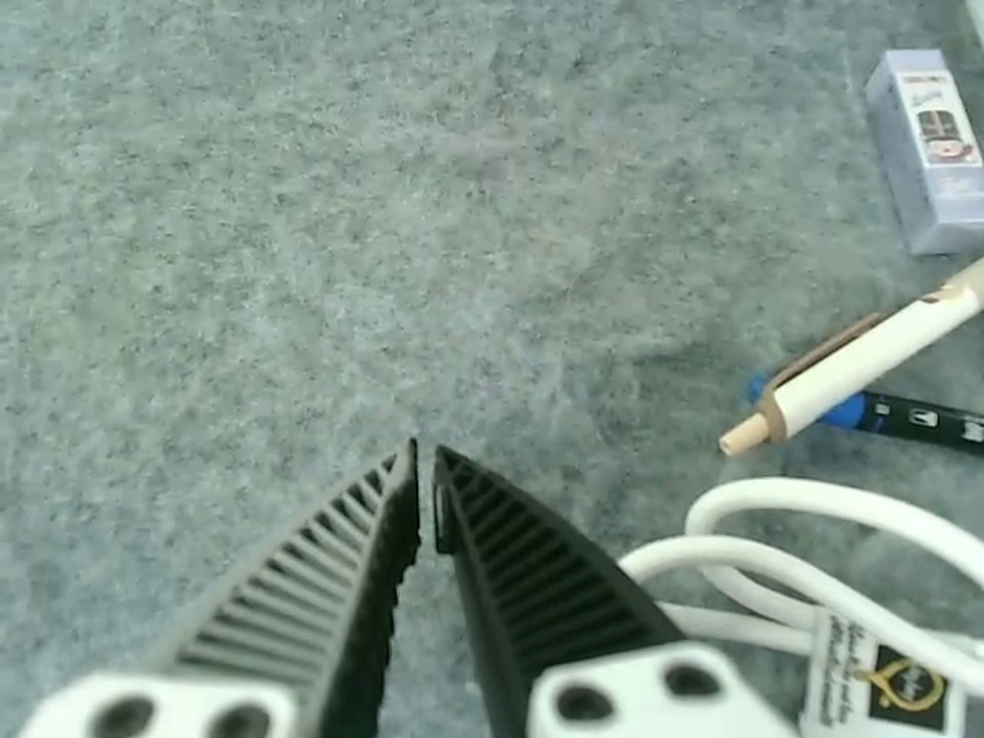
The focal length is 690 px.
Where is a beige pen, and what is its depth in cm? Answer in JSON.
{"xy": [870, 351], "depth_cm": 16.5}
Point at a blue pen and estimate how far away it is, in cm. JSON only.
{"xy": [901, 414], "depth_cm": 16.4}
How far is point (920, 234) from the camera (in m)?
0.18
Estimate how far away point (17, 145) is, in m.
0.23
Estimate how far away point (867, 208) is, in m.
0.19
